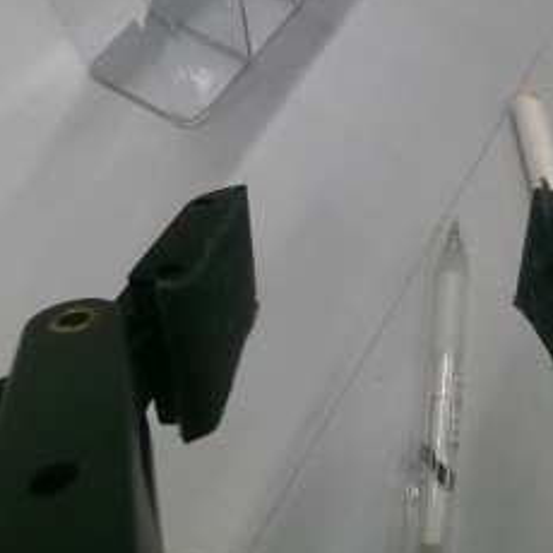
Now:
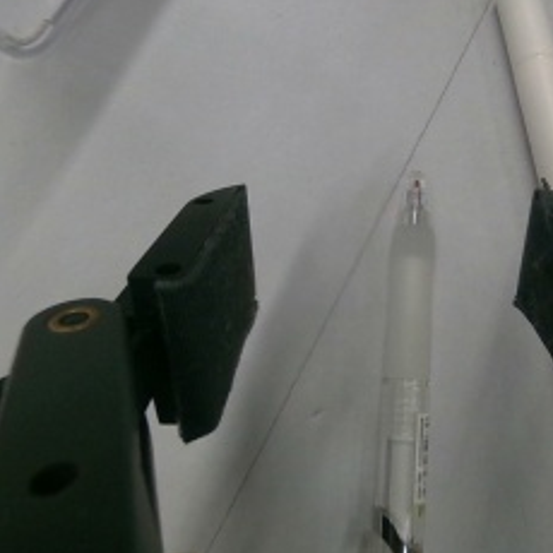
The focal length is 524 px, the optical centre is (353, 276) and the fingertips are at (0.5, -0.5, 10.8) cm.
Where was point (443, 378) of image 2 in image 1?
[472, 363]
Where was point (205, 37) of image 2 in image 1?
[311, 121]
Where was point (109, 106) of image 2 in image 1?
[243, 163]
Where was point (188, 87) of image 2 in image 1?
[297, 154]
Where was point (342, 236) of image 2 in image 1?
[401, 258]
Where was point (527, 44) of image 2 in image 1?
[534, 136]
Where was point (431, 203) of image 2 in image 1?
[466, 238]
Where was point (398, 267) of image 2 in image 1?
[442, 278]
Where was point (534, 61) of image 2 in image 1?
[539, 147]
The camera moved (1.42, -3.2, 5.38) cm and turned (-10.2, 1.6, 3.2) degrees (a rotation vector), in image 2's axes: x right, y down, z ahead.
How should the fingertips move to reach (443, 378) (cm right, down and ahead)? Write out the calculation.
Match in image 1: (472, 363)
Lens distortion: small
Without the rotation = (472, 363) rotated by (10.2, -1.6, -3.2) degrees = (457, 263)
Disparity in y = 263 - 378 = -115 px
Pixels from centre = 263 - 276 = -13 px
Depth = (focal length × move down - pixels from centre × move ahead) / disparity = (524 × (-3.2) - (-13) × 5.38) / (-115) = (-1676.8 - (-69.94)) / (-115) = -1606.86 / (-115) = 14.0 cm
Right of the camera = (x - centre x) × depth / focal length = (443 - 353) × 14.0 / 524 = 2.4 cm
Down from the camera = (y - centre y) × depth / focal length = (378 - 276) × 14.0 / 524 = 2.7 cm
Offset = (right, down, depth) - fingertips = (2.4, 2.7, 14.0) - (0.5, -0.5, 10.8) = (1.9, 3.2, 3.2) cm
Is that point where the fingertips would close? no
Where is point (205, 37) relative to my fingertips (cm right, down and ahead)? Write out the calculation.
Match in image 1: (311, 121)
Lens distortion: small
Without the rotation = (311, 121) rotated by (10.2, -1.6, -3.2) degrees = (281, 15)
Disparity in x = 281 - 205 = 76 px
Pixels from centre = 281 - 353 = -72 px
Depth = (focal length × move right - pixels from centre × move ahead) / disparity = (524 × 1.42 - (-72) × 5.38) / 76 = (744.08 - (-387.36)) / 76 = 1131.44 / 76 = 14.9 cm
Right of the camera = (x - centre x) × depth / focal length = (205 - 353) × 14.9 / 524 = -4.2 cm
Down from the camera = (y - centre y) × depth / focal length = (37 - 276) × 14.9 / 524 = -6.8 cm
Offset = (right, down, depth) - fingertips = (-4.2, -6.8, 14.9) - (0.5, -0.5, 10.8) = (-4.7, -6.3, 4.1) cm
Is that point where the fingertips would close? no
